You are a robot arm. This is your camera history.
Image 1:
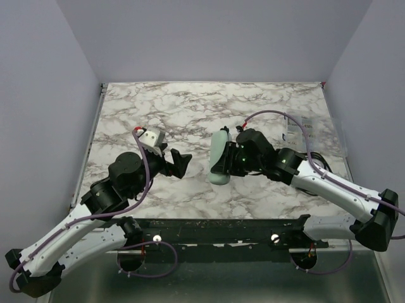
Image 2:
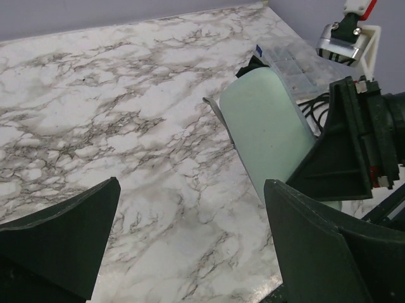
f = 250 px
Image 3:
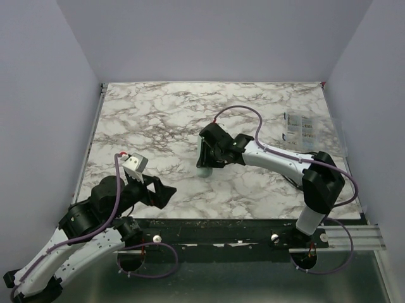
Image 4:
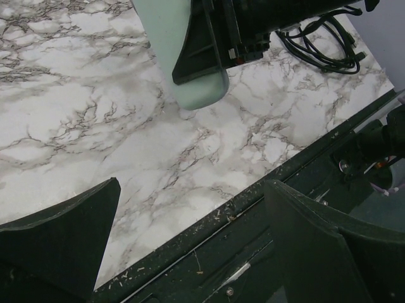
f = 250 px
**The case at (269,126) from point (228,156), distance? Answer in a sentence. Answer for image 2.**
The straight-line distance between the case at (269,126) and point (228,156) is 264 mm.

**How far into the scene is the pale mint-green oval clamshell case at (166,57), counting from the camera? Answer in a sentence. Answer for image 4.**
The distance between the lens and the pale mint-green oval clamshell case at (166,57) is 305 mm.

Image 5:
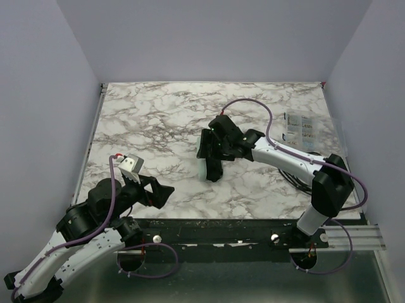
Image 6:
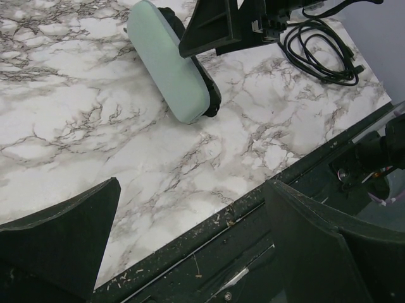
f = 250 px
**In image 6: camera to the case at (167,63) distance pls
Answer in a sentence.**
The z-distance from the camera to the case at (167,63) is 340 mm.

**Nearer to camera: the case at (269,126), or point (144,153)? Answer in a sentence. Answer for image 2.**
The nearer to the camera, of the case at (269,126) and point (144,153), is the case at (269,126).

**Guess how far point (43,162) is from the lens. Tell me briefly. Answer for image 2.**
Point (43,162) sits 428 mm from the camera.

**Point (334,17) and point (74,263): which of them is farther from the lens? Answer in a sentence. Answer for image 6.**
As for point (334,17) and point (74,263), the farther away is point (334,17).

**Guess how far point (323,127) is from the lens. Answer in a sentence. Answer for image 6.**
The estimated depth of point (323,127) from the camera is 540 mm.

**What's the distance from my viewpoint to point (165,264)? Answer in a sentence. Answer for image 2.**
From where the picture was taken, point (165,264) is about 387 mm away.

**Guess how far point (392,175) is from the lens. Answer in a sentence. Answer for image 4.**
By my estimate, point (392,175) is 557 mm from the camera.

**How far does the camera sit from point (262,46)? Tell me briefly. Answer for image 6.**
The camera is separated from point (262,46) by 544 mm.

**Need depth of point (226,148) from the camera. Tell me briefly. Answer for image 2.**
The distance between the lens and point (226,148) is 520 mm.

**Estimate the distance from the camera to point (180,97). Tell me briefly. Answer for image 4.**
The z-distance from the camera to point (180,97) is 315 mm.

